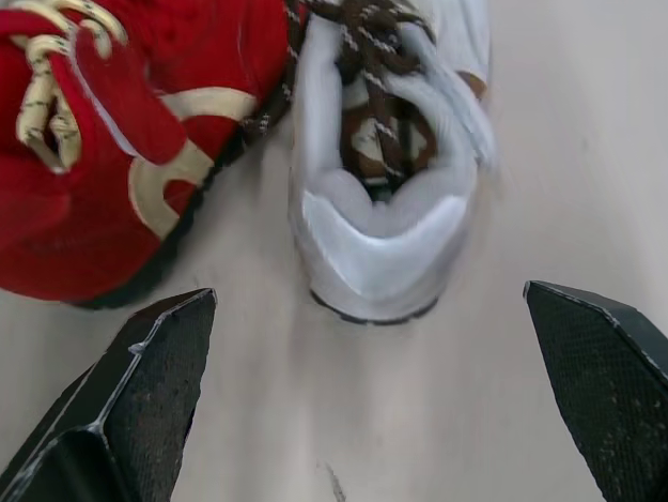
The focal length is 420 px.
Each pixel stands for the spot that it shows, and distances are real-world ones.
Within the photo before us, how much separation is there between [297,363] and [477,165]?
3.50 inches

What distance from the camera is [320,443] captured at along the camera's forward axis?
0.431 ft

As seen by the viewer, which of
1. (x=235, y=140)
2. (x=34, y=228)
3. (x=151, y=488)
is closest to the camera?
(x=151, y=488)

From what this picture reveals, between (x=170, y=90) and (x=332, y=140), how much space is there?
64 mm

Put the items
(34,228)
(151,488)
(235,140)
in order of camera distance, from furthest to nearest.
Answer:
(235,140) > (34,228) > (151,488)

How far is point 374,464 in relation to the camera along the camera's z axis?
12.9 cm

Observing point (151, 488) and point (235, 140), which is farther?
point (235, 140)

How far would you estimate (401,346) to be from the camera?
13.6cm

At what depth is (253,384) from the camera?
0.138 metres

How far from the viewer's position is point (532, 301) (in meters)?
0.097

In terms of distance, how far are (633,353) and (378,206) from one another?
7.3cm

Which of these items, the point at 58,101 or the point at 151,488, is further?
the point at 58,101

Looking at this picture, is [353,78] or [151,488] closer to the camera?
[151,488]

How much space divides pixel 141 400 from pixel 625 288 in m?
0.147

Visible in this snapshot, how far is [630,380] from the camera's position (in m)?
0.067

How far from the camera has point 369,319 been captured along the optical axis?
5.40 inches

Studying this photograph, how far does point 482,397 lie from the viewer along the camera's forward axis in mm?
129

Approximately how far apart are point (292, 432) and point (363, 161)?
0.091 m

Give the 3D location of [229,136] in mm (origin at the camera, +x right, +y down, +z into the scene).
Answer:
(-40, -43, 159)

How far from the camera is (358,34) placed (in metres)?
0.133

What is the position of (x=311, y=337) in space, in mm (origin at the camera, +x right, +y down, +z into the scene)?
(-8, 29, 141)

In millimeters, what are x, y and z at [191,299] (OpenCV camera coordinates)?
(-30, 10, 88)

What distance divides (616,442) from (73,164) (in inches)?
5.68
